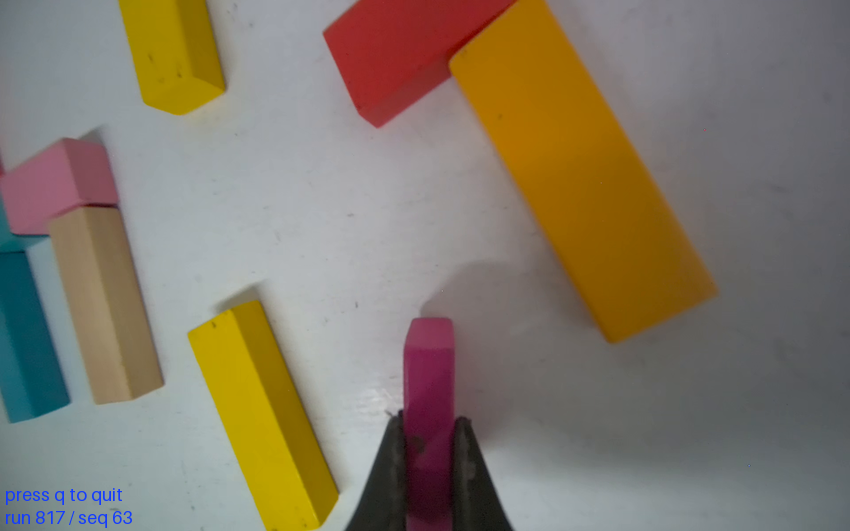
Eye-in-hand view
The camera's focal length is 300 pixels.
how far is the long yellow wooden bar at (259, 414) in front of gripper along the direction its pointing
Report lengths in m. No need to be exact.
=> Approx. 0.02 m
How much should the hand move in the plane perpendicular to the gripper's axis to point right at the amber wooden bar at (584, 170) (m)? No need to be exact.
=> 0.04 m to the right, then 0.07 m up
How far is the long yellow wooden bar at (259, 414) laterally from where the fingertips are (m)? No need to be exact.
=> 0.07 m to the left
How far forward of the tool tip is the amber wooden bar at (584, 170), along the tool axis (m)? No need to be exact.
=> Approx. 0.02 m
